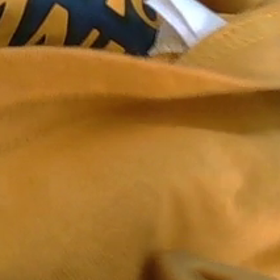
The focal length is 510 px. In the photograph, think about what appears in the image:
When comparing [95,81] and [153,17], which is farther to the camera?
[153,17]

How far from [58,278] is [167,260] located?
0.019 meters

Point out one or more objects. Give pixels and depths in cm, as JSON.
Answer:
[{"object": "shirt", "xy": [42, 171], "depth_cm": 9.2}, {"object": "white tag", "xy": [183, 17], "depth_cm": 13.6}]

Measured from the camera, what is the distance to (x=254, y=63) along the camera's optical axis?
0.130 m

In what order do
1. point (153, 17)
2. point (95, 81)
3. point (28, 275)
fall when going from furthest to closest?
point (153, 17) → point (95, 81) → point (28, 275)

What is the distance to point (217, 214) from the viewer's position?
102 millimetres

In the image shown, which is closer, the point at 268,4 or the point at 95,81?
the point at 95,81

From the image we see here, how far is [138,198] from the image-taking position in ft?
0.309

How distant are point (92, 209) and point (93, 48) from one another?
6.0 cm

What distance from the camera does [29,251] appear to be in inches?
3.26

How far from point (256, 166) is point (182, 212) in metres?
0.022

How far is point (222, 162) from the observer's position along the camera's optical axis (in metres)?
0.106

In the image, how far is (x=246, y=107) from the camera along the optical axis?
0.125 metres

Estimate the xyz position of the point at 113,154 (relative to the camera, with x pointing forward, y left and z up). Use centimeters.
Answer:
(9.9, 0.5, -0.3)

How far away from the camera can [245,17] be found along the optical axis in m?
0.140

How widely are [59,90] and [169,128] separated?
0.024 m

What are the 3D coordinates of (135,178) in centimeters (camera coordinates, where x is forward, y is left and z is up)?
(9.6, 0.1, -0.7)

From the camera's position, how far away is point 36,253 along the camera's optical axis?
83mm
